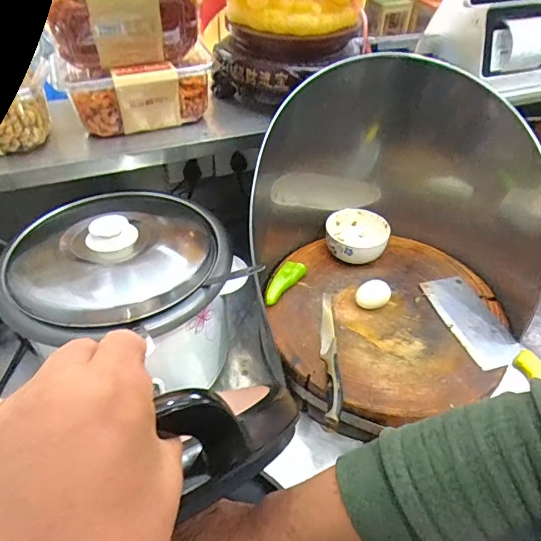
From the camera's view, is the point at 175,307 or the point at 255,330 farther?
the point at 255,330

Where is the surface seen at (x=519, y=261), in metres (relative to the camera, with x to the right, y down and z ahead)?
(0.436, -0.016, 0.775)

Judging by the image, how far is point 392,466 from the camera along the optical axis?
331 mm

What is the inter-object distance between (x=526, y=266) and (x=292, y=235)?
413mm

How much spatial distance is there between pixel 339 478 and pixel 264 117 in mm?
526

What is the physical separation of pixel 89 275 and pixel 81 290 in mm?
21

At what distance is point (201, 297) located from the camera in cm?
50.6

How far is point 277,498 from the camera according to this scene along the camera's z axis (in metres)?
0.385

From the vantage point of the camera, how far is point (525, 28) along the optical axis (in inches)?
27.89

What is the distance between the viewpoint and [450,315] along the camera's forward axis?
66.8 cm

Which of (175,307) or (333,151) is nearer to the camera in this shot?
(175,307)

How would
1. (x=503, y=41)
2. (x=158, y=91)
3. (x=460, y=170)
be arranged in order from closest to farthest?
1. (x=158, y=91)
2. (x=503, y=41)
3. (x=460, y=170)

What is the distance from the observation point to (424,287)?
71.3 cm

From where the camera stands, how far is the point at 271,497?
0.390 m

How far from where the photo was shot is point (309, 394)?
60.5 cm

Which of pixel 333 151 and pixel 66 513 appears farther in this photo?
pixel 333 151

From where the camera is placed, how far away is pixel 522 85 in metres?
0.770

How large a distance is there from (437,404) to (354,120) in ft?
1.595

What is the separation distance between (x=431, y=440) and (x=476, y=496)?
43mm

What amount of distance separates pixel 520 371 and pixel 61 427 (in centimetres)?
62.2

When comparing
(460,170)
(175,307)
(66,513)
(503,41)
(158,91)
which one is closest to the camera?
(66,513)

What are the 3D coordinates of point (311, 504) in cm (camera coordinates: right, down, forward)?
(3.4, 19.0, 36.0)

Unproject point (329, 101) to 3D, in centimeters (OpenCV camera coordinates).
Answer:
(10.1, -29.1, 76.3)
